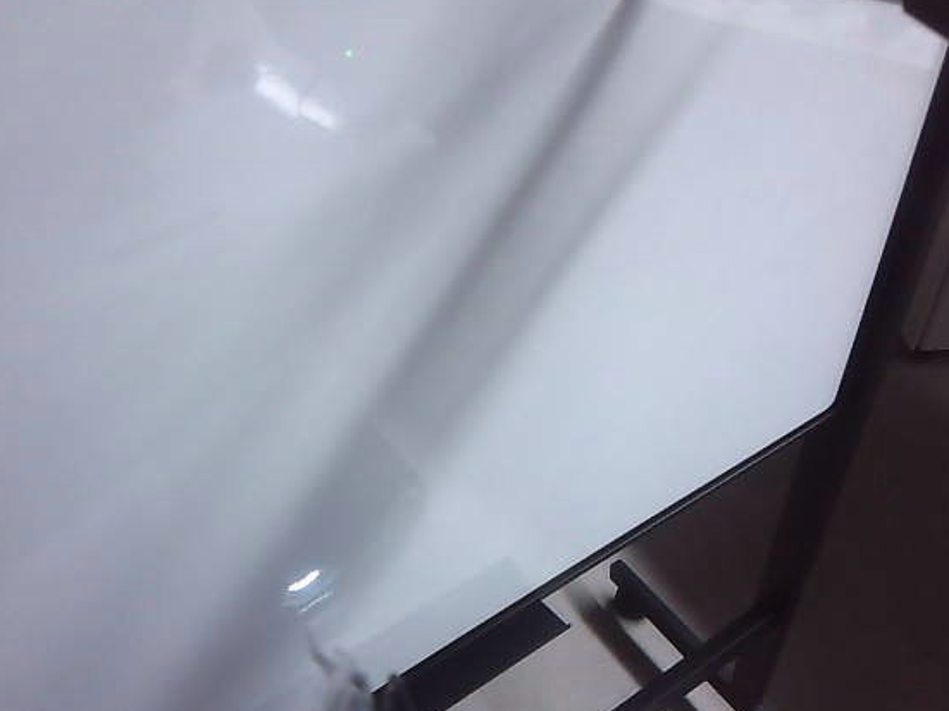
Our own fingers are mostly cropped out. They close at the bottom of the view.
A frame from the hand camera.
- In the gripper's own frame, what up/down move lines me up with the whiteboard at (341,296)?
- Down 4.8 centimetres.
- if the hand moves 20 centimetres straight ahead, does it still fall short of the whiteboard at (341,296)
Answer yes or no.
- Yes.
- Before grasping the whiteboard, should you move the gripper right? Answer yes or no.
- No.
